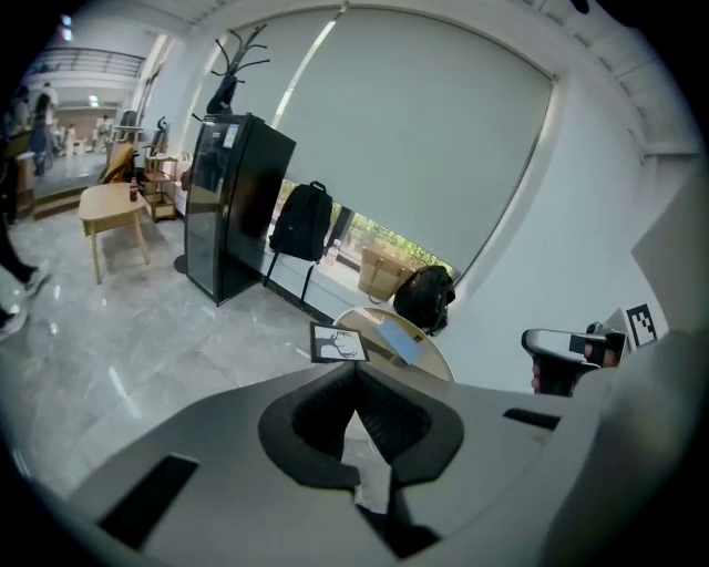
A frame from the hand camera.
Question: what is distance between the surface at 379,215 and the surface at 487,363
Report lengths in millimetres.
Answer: I'd say 1304 mm.

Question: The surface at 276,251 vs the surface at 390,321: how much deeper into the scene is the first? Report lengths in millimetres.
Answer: 209 mm behind.

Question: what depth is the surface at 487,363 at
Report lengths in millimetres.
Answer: 939 mm or so.

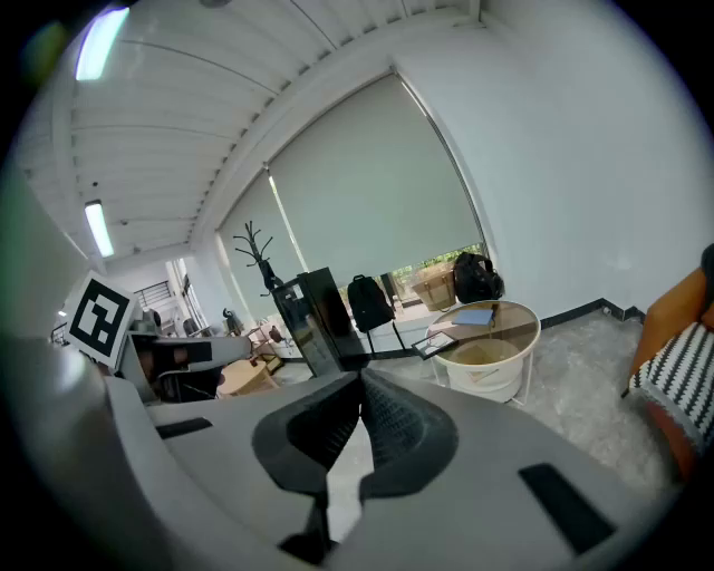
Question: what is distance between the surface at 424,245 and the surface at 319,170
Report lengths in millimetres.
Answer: I'd say 1350 mm.

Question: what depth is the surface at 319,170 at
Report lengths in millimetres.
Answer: 1571 mm or so.

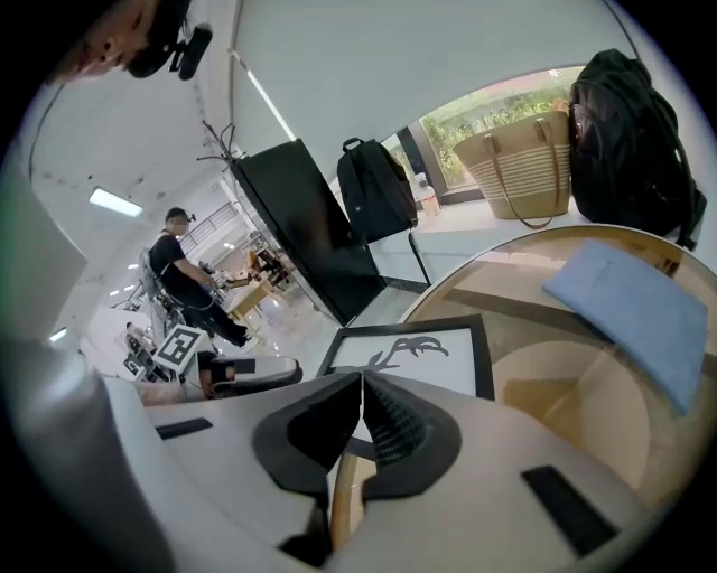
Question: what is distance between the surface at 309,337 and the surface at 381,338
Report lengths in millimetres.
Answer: I'd say 1129 mm.

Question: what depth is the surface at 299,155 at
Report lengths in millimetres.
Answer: 731 mm or so.

